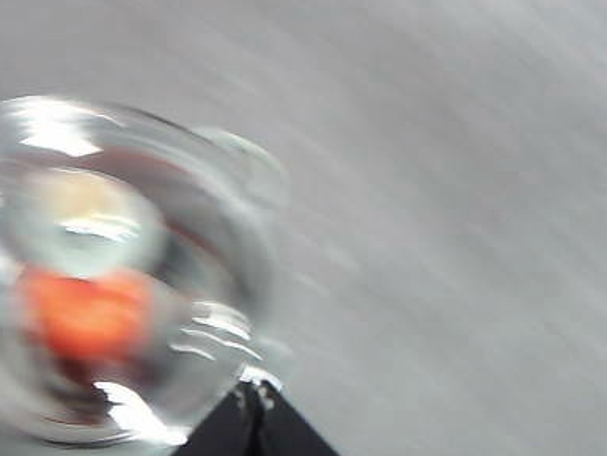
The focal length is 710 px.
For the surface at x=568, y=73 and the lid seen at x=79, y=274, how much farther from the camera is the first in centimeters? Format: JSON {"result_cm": 41.0}
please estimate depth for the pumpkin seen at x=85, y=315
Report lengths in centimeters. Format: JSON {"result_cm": 42.3}
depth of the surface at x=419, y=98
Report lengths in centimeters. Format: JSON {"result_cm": 75.9}
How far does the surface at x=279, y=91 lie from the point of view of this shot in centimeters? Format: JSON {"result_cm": 73.3}
